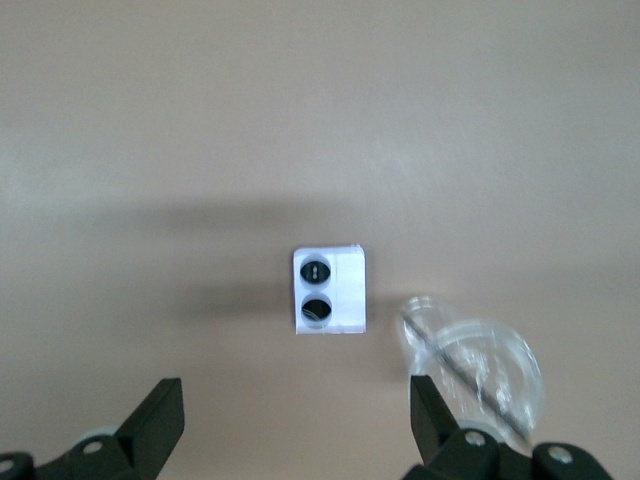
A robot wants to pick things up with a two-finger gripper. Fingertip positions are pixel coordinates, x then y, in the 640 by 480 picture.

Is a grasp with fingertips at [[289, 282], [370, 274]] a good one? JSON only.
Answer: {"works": true}

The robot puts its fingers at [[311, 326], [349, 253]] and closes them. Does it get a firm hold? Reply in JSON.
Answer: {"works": false, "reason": "too_narrow"}

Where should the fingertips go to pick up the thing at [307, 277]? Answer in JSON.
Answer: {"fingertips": [[286, 291], [372, 289]]}

